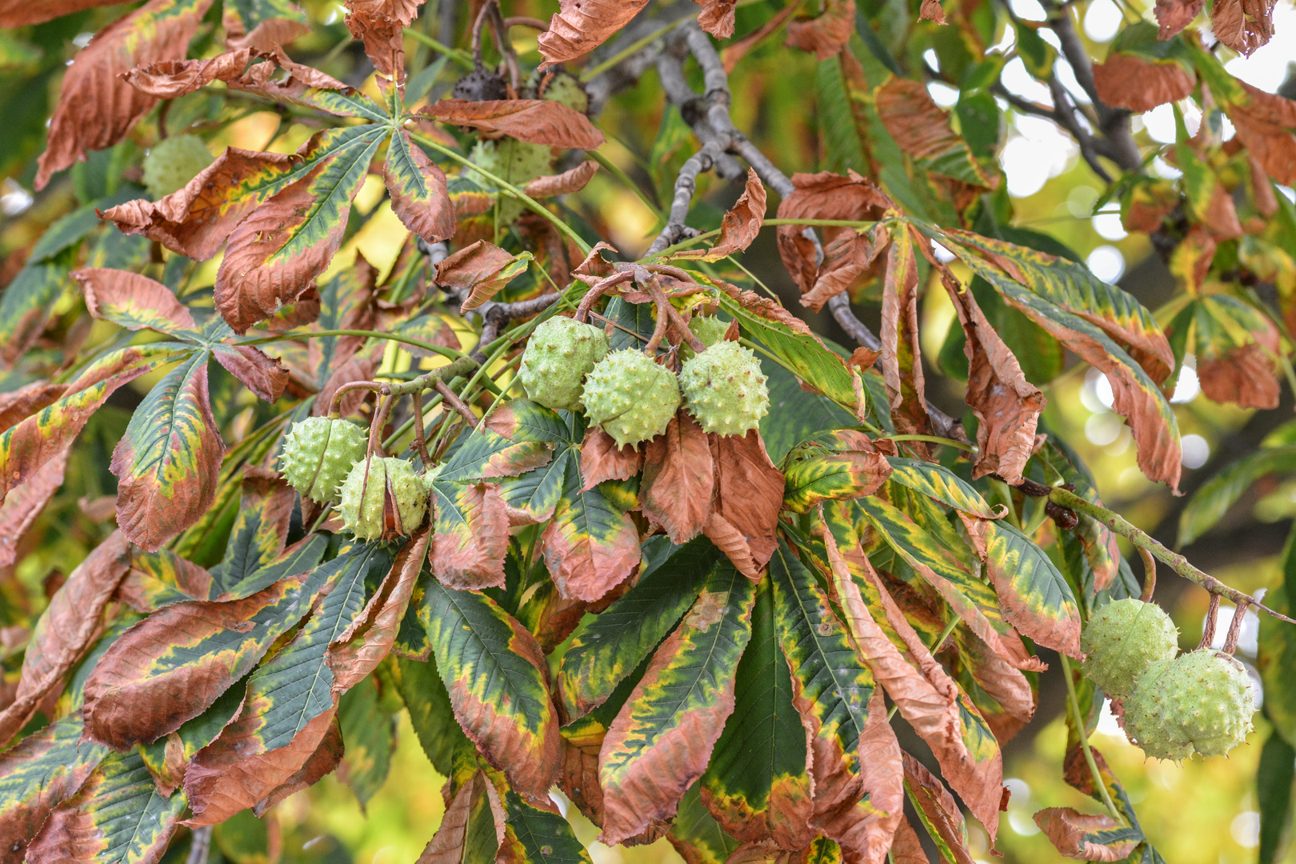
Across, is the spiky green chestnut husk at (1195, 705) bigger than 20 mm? yes
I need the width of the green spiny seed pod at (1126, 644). Probably around 42 mm.
